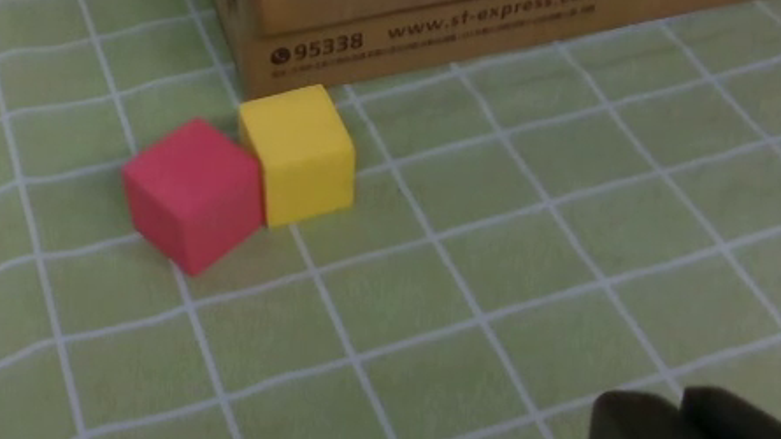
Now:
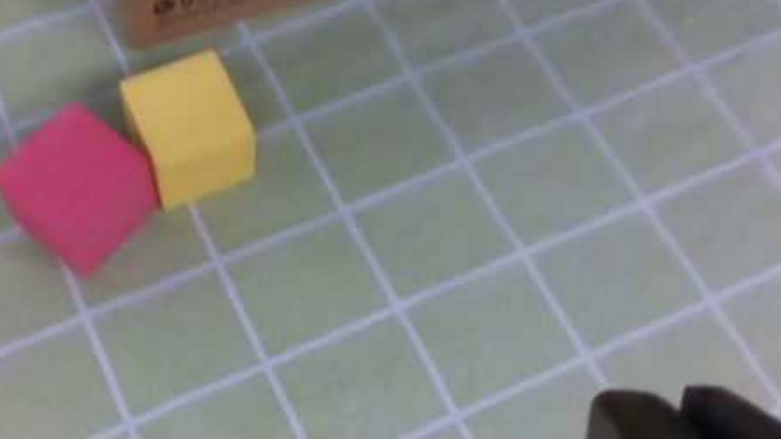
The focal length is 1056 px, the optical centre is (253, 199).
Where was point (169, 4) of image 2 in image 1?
[285, 55]
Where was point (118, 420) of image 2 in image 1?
[212, 394]
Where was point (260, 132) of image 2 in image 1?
[359, 171]
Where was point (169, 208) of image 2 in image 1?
[272, 226]
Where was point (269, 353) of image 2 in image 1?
[357, 349]
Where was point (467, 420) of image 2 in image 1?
[546, 420]
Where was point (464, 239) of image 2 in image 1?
[547, 267]
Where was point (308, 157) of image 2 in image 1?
[402, 192]
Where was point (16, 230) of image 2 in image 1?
[135, 236]
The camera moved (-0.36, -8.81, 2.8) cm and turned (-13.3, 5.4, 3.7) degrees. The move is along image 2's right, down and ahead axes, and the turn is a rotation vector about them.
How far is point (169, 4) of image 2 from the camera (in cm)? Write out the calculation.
Same point in image 1: (285, 55)
Lens distortion: small
Corrected for the turn = (285, 55) rotated by (13.3, -5.4, -3.7) degrees = (166, -207)
Parallax in y = -207 - 4 = -211 px
Pixels from centre = -207 - 199 = -406 px
Depth = (focal length * move down - pixels from centre * move ahead) / parallax = (1056 * (-8.81) - (-406) * 2.8) / (-211) = (-9303.36 - (-1136.8)) / (-211) = -8166.56 / (-211) = 38.7 cm
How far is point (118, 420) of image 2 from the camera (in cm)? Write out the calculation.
Same point in image 1: (212, 394)
Lens distortion: small
Corrected for the turn = (212, 394) rotated by (13.3, -5.4, -3.7) degrees = (117, 153)
Parallax in y = 153 - 420 = -267 px
Pixels from centre = 153 - 199 = -46 px
Depth = (focal length * move down - pixels from centre * move ahead) / parallax = (1056 * (-8.81) - (-46) * 2.8) / (-267) = (-9303.36 - (-128.8)) / (-267) = -9174.56 / (-267) = 34.4 cm
